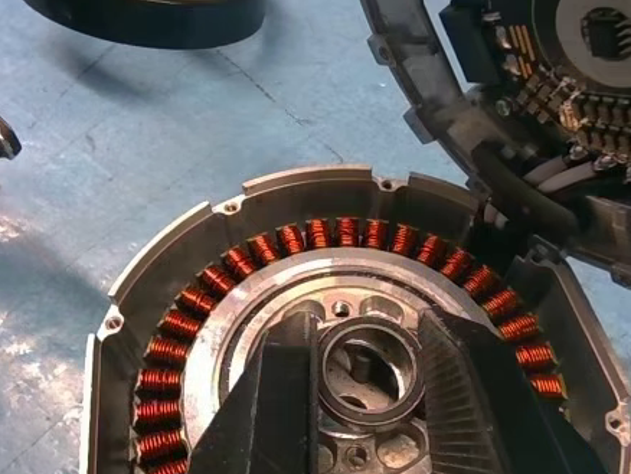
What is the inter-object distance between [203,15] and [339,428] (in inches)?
5.85

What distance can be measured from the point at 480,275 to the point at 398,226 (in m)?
0.02

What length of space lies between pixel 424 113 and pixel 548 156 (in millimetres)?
27

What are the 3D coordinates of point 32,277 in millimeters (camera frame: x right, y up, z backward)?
(-78, -11, -153)

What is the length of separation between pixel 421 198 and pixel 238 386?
2.85 inches

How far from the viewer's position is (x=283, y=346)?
8.4cm

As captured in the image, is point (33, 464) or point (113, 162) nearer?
point (33, 464)

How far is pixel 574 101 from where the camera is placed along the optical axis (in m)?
0.10

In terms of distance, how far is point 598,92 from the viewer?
9.2 cm

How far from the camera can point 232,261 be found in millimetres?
127

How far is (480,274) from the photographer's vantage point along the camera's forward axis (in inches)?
4.96

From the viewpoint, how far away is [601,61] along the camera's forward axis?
0.288ft

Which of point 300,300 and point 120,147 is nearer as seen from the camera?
point 300,300

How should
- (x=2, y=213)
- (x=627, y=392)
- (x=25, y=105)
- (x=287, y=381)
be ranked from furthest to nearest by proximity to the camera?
(x=25, y=105) > (x=2, y=213) > (x=627, y=392) > (x=287, y=381)

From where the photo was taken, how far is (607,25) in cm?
8.3

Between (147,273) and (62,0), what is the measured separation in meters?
0.11

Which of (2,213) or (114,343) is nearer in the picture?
(114,343)

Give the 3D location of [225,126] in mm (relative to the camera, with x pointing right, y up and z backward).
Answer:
(-30, 38, -193)

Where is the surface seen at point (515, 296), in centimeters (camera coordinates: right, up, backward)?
(4.4, -1.3, -12.4)

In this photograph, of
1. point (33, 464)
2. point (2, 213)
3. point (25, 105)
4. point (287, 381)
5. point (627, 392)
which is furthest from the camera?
point (25, 105)

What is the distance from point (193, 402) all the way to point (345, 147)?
4.16 inches

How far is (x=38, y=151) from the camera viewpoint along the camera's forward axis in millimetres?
180

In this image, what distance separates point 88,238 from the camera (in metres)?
0.16
